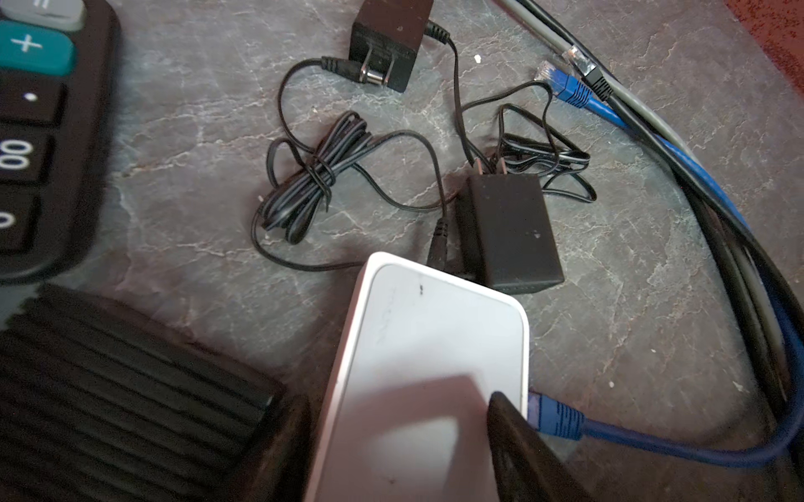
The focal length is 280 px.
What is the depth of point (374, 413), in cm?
8.5
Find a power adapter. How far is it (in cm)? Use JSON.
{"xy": [509, 249], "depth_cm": 11.8}
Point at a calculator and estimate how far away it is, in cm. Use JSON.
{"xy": [68, 124], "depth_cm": 10.0}
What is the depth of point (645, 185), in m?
0.203
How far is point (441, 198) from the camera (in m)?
0.150
